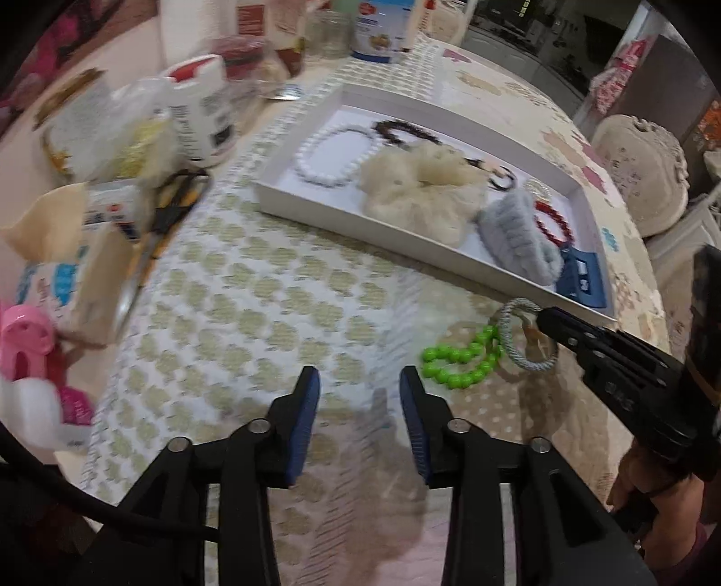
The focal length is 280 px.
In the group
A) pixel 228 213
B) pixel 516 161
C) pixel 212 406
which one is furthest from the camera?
pixel 516 161

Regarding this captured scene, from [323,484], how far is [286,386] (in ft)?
0.21

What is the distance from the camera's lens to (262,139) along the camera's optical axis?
0.24 metres

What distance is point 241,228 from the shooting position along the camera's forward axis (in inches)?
7.54

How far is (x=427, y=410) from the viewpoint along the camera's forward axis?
88 mm

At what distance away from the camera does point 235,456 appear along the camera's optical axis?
6.2cm

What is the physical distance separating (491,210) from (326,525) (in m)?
0.26

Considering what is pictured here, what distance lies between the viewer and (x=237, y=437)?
7.0 centimetres

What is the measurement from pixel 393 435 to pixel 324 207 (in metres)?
0.15

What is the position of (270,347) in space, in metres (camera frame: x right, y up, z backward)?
(-0.056, -0.028, -0.166)

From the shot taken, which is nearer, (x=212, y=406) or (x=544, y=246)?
(x=212, y=406)

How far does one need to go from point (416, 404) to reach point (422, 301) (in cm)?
11.1

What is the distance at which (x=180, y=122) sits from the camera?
165 mm

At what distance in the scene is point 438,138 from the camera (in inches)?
10.93

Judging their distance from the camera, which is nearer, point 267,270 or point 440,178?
point 267,270

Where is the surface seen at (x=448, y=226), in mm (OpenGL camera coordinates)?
(61, 54, -182)

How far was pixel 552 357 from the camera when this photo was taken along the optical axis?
0.17m

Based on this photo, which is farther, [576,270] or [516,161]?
[516,161]

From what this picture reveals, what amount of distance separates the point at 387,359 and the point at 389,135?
0.717 ft

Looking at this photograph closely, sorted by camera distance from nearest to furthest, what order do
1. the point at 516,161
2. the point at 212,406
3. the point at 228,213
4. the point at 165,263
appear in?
the point at 212,406, the point at 165,263, the point at 228,213, the point at 516,161

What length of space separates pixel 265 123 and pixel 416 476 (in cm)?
36.4

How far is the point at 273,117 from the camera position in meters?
0.26

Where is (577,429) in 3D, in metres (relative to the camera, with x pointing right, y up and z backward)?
(0.190, -0.111, -0.169)
